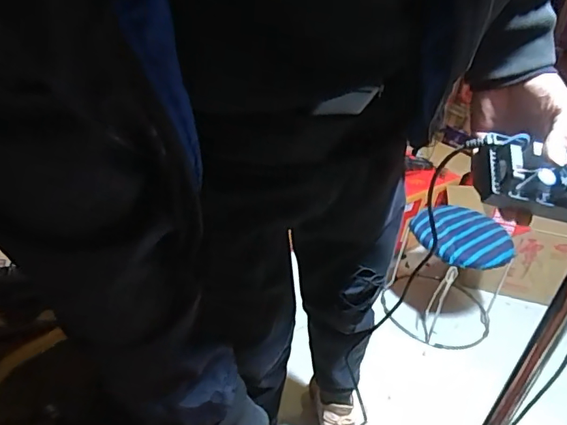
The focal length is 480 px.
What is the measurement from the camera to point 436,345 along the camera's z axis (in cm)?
147.3

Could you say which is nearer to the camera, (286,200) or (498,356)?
(286,200)

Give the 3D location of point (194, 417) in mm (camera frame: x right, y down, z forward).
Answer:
(-75, 173, 407)

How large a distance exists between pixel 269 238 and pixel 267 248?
1.6cm

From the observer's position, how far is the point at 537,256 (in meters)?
1.56

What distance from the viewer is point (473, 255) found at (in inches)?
51.87

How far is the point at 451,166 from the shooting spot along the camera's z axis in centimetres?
177.2

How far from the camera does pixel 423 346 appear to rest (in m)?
1.43

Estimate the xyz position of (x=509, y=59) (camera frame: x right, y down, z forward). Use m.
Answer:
(0.222, -0.150, 0.474)

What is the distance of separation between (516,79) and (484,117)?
0.149ft

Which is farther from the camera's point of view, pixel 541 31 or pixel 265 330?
pixel 265 330

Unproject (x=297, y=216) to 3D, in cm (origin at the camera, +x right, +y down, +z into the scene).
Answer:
(1.8, 0.5, 62.5)

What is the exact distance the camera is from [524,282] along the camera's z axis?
64.32 inches

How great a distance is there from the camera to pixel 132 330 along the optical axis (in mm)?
358

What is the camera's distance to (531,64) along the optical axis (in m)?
0.47

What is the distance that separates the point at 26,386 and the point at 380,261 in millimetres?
704

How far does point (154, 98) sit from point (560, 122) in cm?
39.1

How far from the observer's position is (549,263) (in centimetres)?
155.1

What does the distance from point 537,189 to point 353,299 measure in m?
0.39

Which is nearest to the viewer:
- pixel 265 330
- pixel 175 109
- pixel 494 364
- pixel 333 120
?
pixel 175 109

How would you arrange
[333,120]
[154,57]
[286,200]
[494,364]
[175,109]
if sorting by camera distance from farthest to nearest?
[494,364] → [286,200] → [333,120] → [175,109] → [154,57]

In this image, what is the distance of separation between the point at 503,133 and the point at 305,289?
490 millimetres

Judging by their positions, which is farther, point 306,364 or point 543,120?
point 306,364
